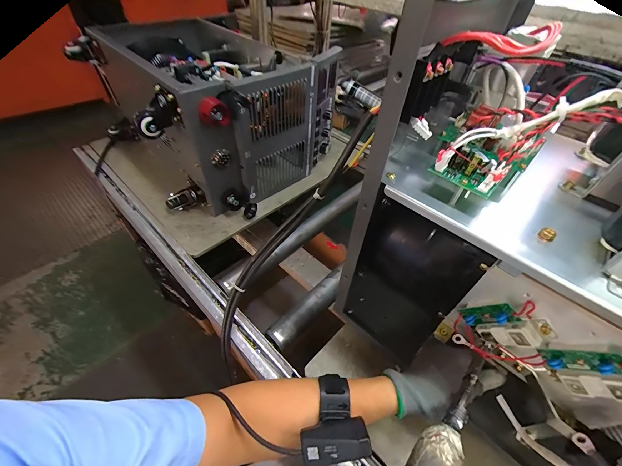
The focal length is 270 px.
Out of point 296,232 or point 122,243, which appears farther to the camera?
point 122,243

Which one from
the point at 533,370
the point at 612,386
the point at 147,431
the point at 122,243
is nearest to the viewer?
the point at 147,431

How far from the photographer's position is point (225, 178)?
60.9 centimetres

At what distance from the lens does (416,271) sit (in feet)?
1.253

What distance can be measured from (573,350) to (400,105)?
30.9cm

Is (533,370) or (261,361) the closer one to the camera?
(533,370)

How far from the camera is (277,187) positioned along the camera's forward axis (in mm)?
709

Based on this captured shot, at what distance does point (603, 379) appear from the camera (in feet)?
0.884

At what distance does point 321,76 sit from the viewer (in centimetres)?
62.7

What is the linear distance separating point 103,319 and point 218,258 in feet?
2.787

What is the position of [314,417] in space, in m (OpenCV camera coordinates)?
(0.004, 0.207, 0.307)

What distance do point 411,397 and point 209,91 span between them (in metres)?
0.529

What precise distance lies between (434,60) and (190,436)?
1.259 ft

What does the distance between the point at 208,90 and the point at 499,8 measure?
0.414 metres

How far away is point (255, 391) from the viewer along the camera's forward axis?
323mm

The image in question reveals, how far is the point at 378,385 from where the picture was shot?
322 mm

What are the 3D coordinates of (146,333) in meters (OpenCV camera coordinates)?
(-0.703, 0.427, 1.166)

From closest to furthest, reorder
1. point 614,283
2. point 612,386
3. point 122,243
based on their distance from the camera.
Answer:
point 614,283, point 612,386, point 122,243

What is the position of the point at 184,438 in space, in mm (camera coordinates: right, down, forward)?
(-111, 181, 240)

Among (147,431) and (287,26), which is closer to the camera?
(147,431)

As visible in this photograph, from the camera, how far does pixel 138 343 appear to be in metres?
1.153

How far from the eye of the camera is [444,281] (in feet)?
1.188

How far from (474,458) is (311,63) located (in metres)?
0.709
